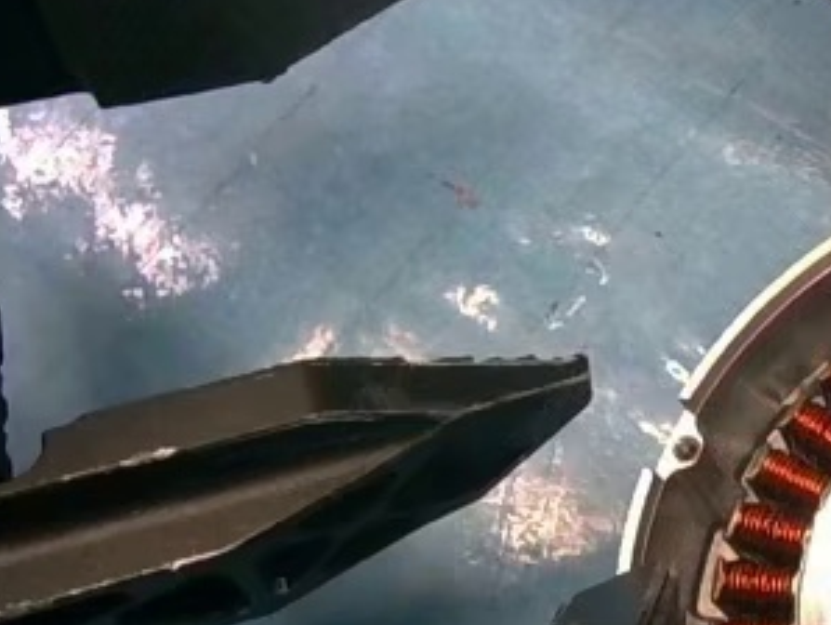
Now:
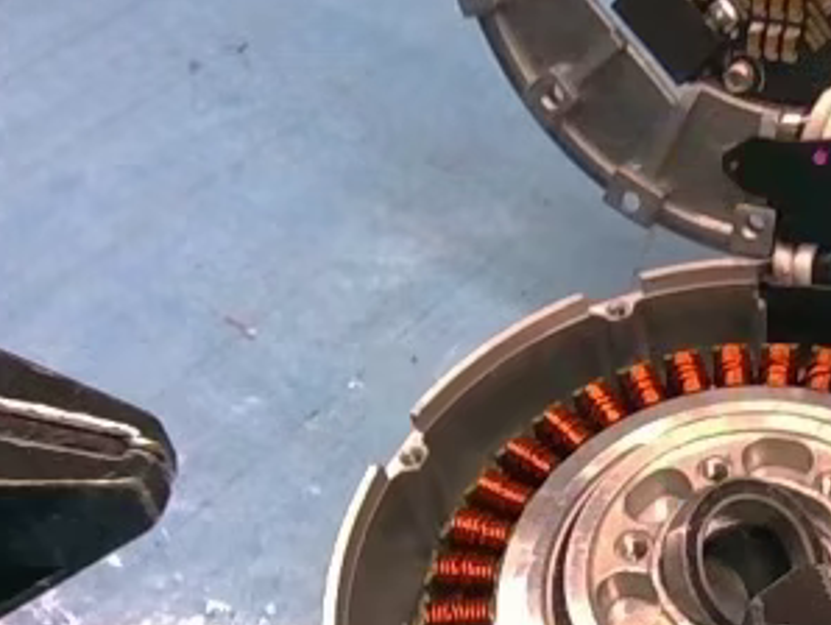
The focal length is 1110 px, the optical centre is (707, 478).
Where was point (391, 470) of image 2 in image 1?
[665, 469]
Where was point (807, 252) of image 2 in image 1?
out of view
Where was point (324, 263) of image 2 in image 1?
[542, 101]
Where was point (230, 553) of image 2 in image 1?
hidden
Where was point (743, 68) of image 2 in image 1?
out of view
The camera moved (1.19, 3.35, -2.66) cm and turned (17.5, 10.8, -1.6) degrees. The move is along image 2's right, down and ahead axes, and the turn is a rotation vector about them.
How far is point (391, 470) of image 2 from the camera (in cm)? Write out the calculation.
Same point in image 1: (665, 469)
Lens distortion: small
Without the rotation = (665, 469) rotated by (-17.5, -10.8, 1.6) degrees = (438, 819)
Parallax in y = 819 - 470 = 349 px
Pixels from centre = 819 - 478 = 341 px
Depth = (focal length · move down - pixels from centre · move ahead) / parallax = (1110 · 3.35 - 341 · (-2.66)) / 349 = (3718.5 - (-907.06)) / 349 = 4625.56 / 349 = 13.3 cm
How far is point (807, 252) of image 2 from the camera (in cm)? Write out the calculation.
Same point in image 1: out of view, so can't triangulate
Depth ≈ 14.8 cm
